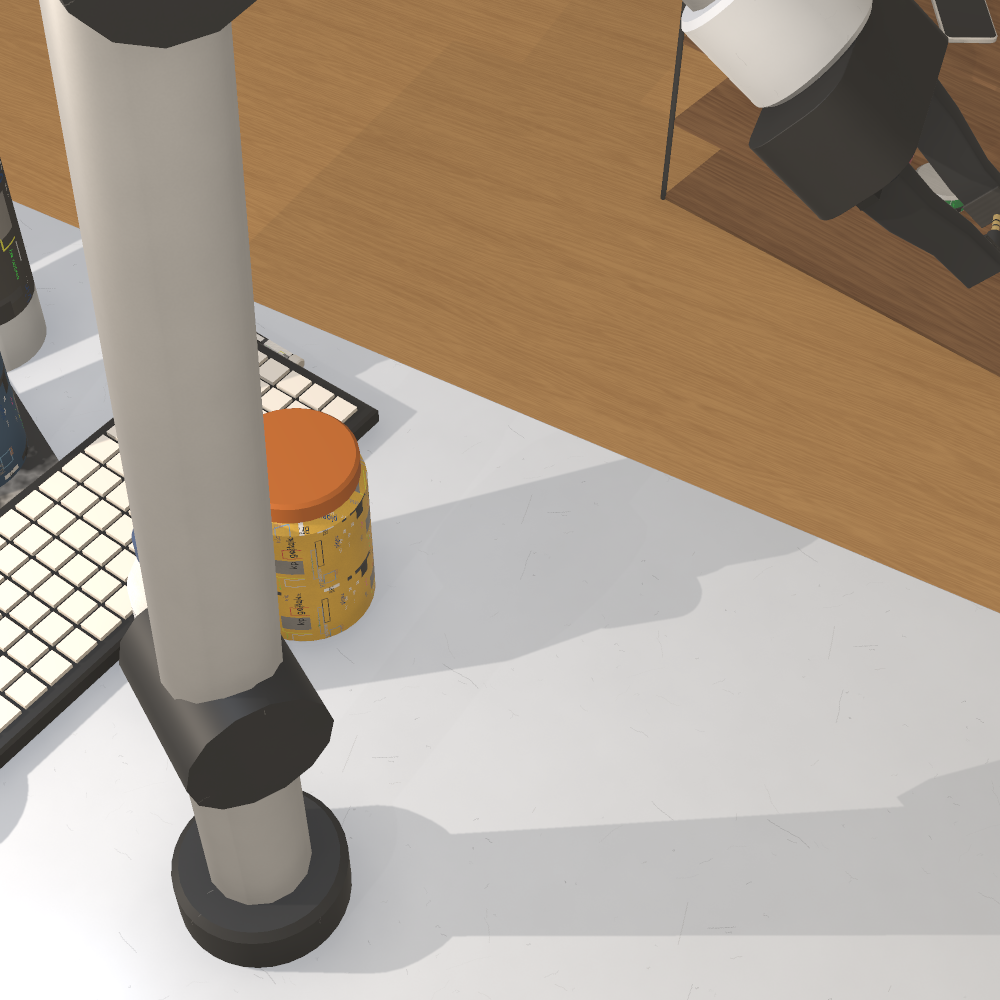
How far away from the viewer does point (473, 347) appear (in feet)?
7.66

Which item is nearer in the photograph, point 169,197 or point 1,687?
point 169,197

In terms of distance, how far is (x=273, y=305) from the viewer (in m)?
2.38

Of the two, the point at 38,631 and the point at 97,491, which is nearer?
the point at 38,631

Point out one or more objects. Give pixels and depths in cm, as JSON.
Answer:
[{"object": "jar", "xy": [318, 523], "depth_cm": 86.6}]

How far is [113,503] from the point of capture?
988 mm

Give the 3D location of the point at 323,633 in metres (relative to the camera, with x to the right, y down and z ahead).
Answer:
(-0.101, 0.076, 0.934)

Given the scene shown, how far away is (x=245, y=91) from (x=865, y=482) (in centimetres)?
124.3

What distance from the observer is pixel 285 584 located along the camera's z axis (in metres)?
0.90

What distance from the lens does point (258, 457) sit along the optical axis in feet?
1.91

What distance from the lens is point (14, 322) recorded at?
1057 millimetres

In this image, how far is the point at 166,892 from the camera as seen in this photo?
0.84 m

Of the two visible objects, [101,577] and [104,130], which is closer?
[104,130]

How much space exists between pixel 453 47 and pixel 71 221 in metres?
0.74

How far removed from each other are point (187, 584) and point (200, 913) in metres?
0.26

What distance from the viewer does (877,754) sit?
900 millimetres

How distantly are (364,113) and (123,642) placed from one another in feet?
6.90

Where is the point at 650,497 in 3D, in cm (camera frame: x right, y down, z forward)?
(9.4, -0.2, 101.8)
